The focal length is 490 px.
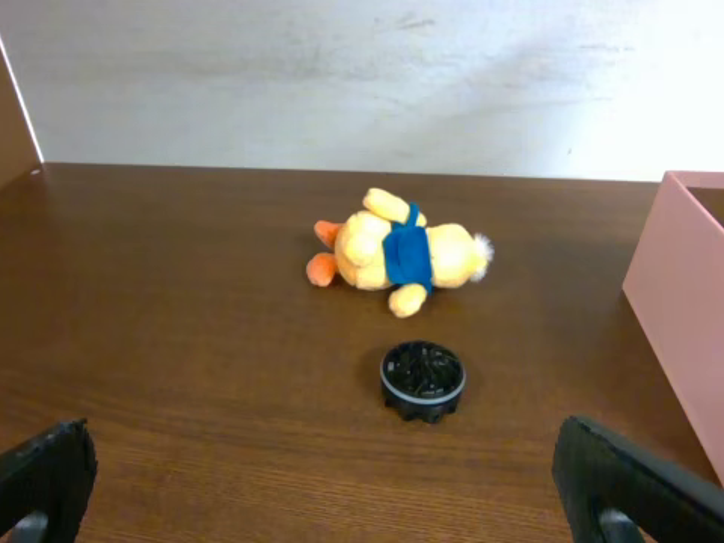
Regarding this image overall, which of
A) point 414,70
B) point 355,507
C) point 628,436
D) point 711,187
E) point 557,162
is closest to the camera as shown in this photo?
point 355,507

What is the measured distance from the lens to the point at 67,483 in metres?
0.083

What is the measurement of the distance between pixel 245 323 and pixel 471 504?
0.682 ft

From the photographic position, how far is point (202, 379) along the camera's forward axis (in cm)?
33.0

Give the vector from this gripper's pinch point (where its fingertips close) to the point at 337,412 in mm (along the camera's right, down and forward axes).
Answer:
(-8, 55, 212)

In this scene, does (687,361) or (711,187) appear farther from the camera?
(711,187)

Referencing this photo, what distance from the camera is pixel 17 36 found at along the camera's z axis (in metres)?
0.576

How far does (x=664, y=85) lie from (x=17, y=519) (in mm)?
632

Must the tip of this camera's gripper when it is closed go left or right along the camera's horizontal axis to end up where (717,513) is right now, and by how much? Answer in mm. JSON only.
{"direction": "right", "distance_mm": 50}

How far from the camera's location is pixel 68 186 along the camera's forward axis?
1.963 ft

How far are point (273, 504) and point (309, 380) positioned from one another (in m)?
0.090

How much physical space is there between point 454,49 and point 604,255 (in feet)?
0.870

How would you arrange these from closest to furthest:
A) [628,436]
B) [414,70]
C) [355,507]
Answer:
[355,507] < [628,436] < [414,70]

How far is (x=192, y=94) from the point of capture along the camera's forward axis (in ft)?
1.944

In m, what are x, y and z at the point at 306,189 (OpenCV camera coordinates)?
(-0.066, -0.098, 0.581)

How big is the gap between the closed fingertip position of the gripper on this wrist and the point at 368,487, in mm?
189

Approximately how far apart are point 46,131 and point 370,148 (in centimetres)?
45.0

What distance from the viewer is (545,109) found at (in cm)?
55.6

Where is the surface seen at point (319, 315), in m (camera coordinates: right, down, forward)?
(-0.035, 0.035, 0.386)

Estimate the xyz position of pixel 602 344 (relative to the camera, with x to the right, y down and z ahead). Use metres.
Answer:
(0.170, 0.052, 0.359)

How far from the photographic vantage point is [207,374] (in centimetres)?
33.2

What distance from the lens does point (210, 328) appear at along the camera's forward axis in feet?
1.225

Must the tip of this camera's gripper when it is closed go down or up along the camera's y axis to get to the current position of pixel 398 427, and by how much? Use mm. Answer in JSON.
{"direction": "down", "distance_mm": 60}

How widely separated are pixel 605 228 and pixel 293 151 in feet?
1.200

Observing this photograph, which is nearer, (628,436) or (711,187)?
(628,436)

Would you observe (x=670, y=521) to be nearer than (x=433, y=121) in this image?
Yes

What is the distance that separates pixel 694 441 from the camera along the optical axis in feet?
0.956
